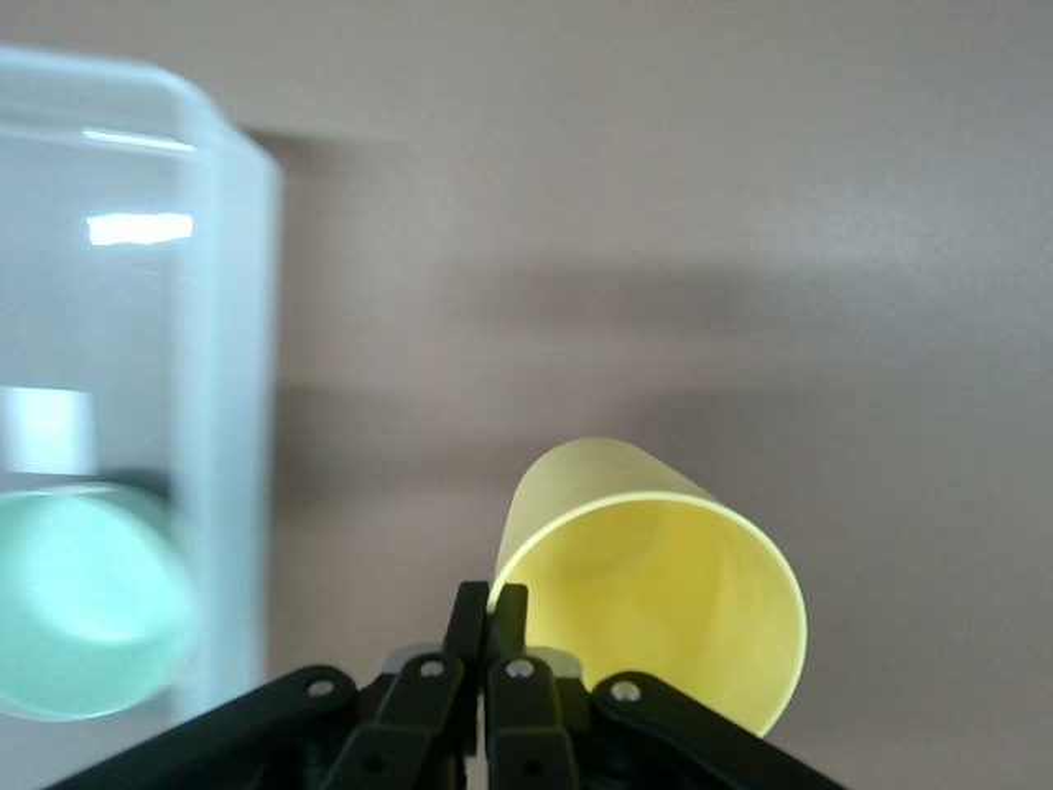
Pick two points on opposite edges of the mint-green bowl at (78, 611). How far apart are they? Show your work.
Physical size ≈ 11.3 cm
Edge pixels: (97, 487), (97, 716)
Size in pixels = 716 - 487 = 229 px
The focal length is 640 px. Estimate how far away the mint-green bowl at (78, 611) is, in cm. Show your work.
Distance from the camera = focal length × physical size / size in pixels = 640 × 11.3 / 229 = 31.6 cm
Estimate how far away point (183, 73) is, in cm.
29.6
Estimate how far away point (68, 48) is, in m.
0.291
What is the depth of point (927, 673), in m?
0.388
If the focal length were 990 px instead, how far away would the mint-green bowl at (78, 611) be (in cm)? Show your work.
Distance from the camera = focal length × physical size / size in pixels = 990 × 11.3 / 229 = 48.9 cm
